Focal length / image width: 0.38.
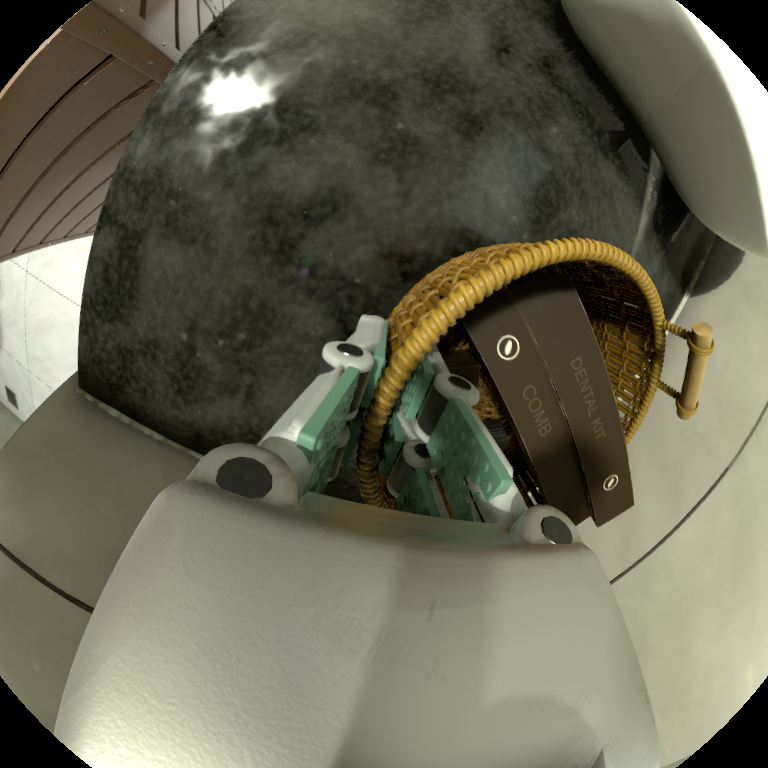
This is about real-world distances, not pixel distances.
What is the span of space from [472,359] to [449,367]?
0.02 m

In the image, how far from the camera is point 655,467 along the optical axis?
205 millimetres

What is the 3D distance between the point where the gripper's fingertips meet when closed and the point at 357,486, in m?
0.17

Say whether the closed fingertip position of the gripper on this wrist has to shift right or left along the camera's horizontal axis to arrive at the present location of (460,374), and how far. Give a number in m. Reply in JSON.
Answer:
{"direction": "right", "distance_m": 0.042}

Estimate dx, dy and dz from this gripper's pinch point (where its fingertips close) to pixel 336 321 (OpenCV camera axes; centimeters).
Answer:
(-3.0, -4.2, 5.5)

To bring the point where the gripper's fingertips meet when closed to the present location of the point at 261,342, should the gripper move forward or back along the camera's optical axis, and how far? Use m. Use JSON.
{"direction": "forward", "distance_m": 0.053}

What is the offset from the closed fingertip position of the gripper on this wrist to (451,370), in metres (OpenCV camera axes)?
(0.036, -0.008, 0.021)

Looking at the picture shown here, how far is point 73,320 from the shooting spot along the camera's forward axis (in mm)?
740

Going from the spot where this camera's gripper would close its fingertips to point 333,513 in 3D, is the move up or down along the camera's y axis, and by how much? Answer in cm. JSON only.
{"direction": "down", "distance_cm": 1.8}

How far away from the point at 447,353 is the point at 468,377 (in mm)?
20

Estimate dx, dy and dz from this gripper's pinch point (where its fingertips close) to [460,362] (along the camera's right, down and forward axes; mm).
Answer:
(42, -13, 25)

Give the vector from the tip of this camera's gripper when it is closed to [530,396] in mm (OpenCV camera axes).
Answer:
(80, 6, 15)

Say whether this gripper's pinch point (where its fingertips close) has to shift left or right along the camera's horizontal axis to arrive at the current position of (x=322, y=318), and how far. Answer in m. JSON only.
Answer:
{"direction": "left", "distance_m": 0.039}

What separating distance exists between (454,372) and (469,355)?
0.02 m

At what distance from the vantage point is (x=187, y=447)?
217 mm

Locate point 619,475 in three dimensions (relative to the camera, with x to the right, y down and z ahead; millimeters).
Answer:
(161, 62, 146)

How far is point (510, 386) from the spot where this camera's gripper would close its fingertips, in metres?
0.07

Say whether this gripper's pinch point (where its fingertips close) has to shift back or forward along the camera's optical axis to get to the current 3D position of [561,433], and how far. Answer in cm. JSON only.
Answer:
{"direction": "forward", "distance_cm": 1.9}

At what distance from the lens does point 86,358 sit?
0.15 metres

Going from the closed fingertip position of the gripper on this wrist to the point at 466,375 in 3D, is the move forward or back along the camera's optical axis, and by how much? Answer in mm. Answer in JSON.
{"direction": "forward", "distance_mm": 24}
